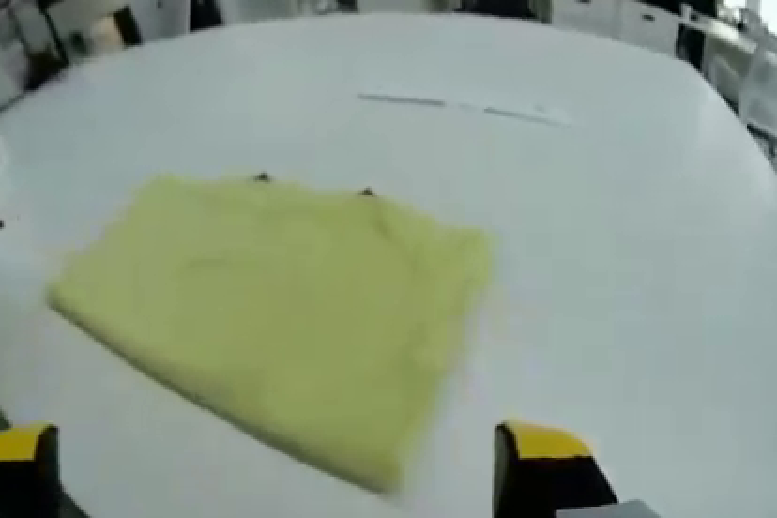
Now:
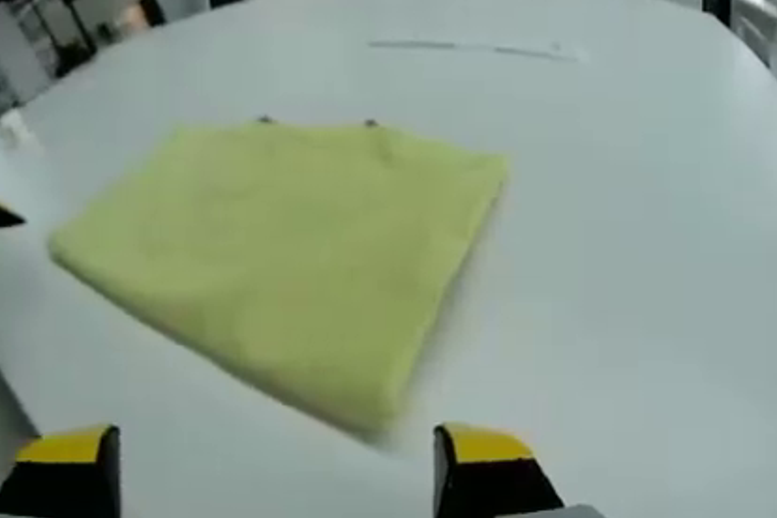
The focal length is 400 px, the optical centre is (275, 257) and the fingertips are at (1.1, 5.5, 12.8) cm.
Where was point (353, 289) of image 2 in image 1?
[362, 365]
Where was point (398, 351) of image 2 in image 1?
[405, 422]
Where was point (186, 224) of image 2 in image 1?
[190, 285]
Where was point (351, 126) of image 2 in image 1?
[349, 194]
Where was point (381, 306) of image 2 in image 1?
[389, 382]
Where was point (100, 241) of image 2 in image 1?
[99, 291]
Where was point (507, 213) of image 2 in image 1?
[496, 290]
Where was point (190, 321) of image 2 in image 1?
[197, 378]
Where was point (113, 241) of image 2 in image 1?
[115, 295]
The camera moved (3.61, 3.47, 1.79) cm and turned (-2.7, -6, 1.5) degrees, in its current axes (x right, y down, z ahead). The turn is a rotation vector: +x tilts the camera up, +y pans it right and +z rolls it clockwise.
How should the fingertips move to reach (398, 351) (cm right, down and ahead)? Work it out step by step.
Match in image 1: (405, 422)
Lens distortion: too large to triangulate
Depth ≈ 16.3 cm
Right of the camera ≈ 5.3 cm
Down from the camera ≈ 4.1 cm
From the fingertips = (right, down, depth) - fingertips = (5.3, 4.1, 16.3) - (1.1, 5.5, 12.8) = (4.2, -1.4, 3.5) cm
Is that point where the fingertips would close? no
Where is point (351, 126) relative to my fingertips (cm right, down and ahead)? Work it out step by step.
Match in image 1: (349, 194)
Lens distortion: too large to triangulate
Depth ≈ 32.7 cm
Right of the camera ≈ 6.6 cm
Down from the camera ≈ -11.2 cm
From the fingertips = (right, down, depth) - fingertips = (6.6, -11.2, 32.7) - (1.1, 5.5, 12.8) = (5.5, -16.7, 19.9) cm
Is that point where the fingertips would close? no
